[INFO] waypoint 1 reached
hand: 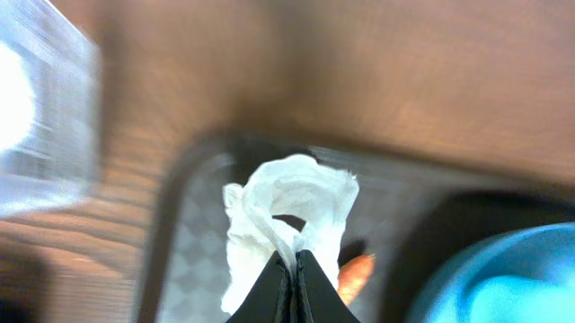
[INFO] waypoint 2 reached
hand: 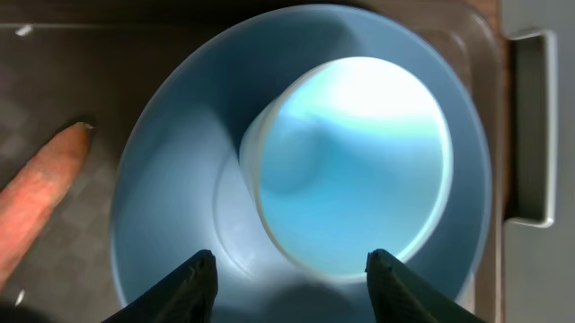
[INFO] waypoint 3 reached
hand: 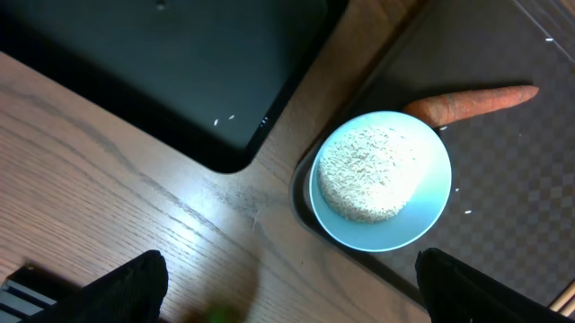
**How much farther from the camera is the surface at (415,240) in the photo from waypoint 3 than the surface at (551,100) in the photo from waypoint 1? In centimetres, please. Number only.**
6.7

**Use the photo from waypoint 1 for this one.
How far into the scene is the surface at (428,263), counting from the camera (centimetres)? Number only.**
20.9

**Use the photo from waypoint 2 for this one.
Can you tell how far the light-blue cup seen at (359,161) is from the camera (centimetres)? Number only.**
14.9

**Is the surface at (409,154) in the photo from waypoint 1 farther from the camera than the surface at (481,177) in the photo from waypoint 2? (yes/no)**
Yes.

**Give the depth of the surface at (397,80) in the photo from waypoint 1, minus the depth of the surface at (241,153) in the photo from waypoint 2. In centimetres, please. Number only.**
6.3

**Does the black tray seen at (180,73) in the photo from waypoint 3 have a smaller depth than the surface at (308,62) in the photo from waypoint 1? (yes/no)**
No.

